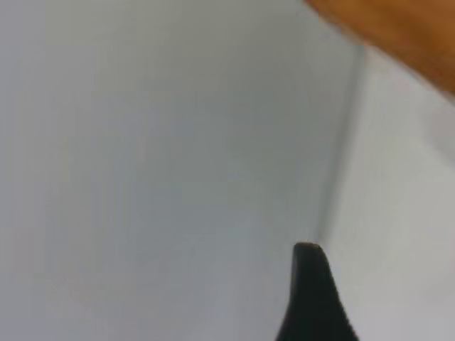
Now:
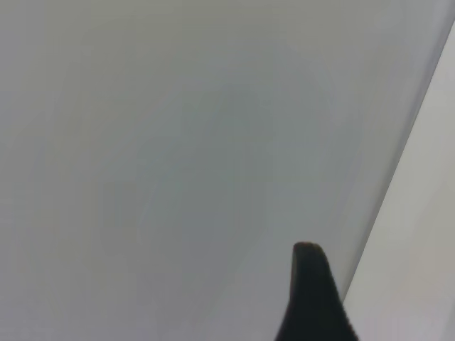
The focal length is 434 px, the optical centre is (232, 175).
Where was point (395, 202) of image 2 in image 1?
[358, 178]
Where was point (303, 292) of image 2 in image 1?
on the gripper
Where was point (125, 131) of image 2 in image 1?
out of view
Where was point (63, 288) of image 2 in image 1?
out of view
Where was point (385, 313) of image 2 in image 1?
[356, 309]
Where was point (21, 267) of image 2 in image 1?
out of view
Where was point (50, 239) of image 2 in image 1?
out of view
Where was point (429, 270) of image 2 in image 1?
[403, 256]
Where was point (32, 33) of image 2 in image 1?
out of view
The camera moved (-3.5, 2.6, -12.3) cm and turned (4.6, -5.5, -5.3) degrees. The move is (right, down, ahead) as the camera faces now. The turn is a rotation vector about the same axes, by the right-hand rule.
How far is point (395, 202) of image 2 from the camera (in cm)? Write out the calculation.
Same point in image 1: (358, 178)
Lens distortion: small
Corrected for the turn = (358, 178) rotated by (-4.6, 5.5, 5.3) degrees = (403, 228)
Shift in y = 228 − 202 = 26 px
Pixels from centre = 228 − 175 = 53 px
Depth = (focal length × move down − pixels from centre × move ahead) ÷ shift = (434 × 2.6 − 53 × (-12.3)) ÷ 26 = (1128.4 − (-651.9)) ÷ 26 = 1780.3 ÷ 26 = 68.5 cm
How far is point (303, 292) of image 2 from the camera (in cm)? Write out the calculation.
Same point in image 1: it moves with the camera, so can't triangulate
Depth by eye ≈ 9.8 cm
